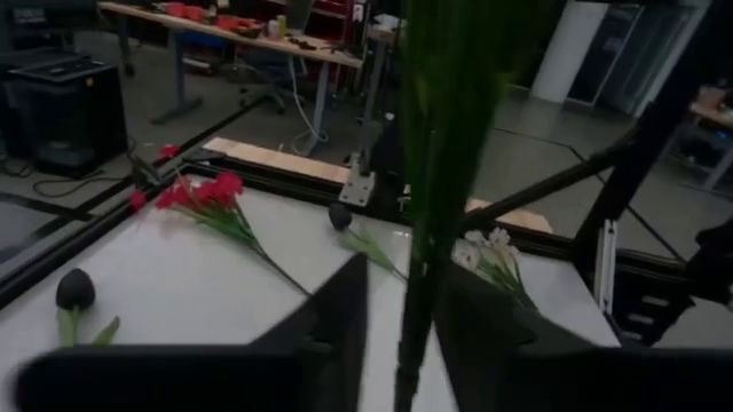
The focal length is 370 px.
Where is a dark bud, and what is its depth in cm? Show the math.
Pixel: (75, 293)
Endpoints: (75, 269), (75, 307)
Size in the image = 307 - 269 = 38 px
True size ≈ 4.1 cm
Distance = focal length * true size / size in the image = 370 * 4.1 / 38 = 39.9 cm
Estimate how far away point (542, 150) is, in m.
4.22
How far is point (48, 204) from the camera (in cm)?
186.8
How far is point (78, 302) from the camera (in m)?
0.38
